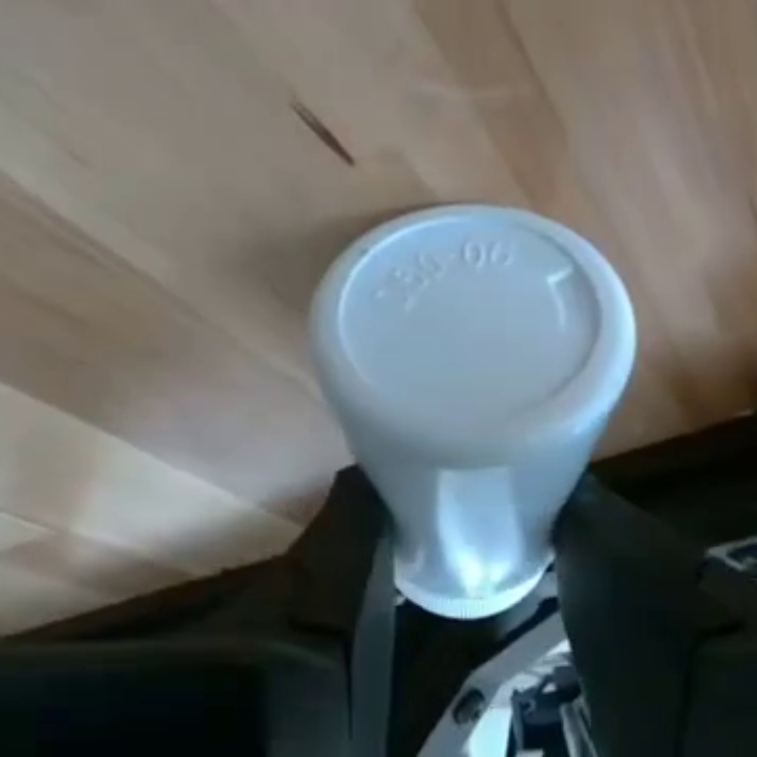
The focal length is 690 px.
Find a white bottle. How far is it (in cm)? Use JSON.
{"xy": [474, 316], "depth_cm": 8.4}
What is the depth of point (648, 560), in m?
0.07
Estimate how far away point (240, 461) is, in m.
0.16
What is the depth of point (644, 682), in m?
0.07
